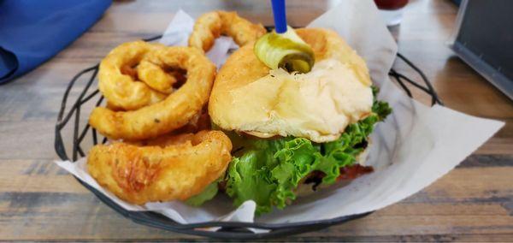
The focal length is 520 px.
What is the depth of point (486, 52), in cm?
50.1
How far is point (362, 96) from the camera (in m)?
0.358
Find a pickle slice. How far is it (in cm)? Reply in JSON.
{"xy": [285, 51], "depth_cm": 33.1}
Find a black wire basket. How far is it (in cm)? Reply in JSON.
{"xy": [157, 217], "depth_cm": 33.8}
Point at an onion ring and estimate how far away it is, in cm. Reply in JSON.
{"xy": [161, 167], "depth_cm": 31.7}
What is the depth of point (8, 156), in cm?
42.4
